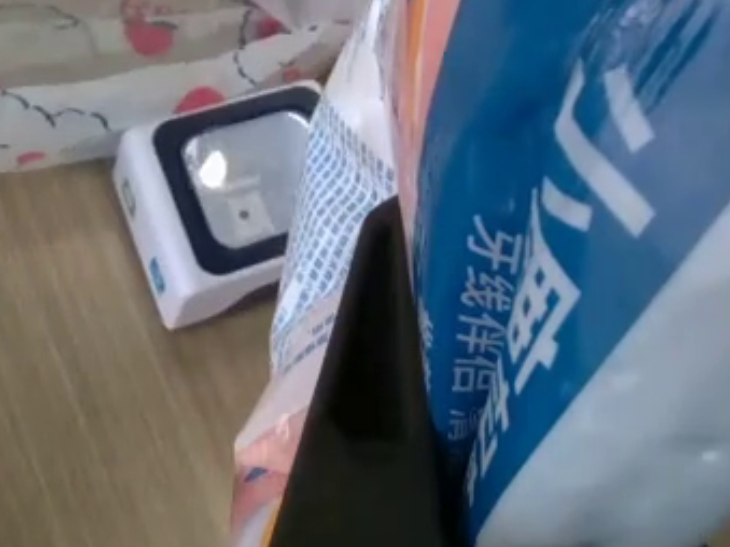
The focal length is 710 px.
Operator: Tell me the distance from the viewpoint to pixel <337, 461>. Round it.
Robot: about 8 centimeters
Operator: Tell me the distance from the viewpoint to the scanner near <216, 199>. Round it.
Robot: about 33 centimeters
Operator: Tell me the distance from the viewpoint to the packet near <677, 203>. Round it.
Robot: about 5 centimeters
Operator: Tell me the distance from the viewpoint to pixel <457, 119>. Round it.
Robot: about 7 centimeters
